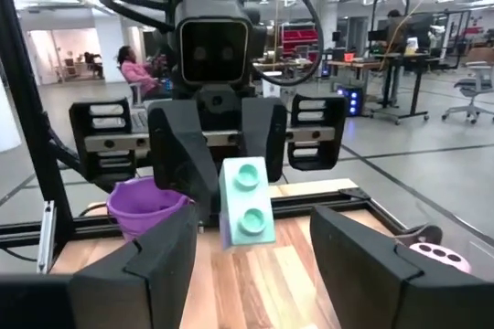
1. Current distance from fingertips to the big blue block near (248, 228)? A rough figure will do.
0.01m.
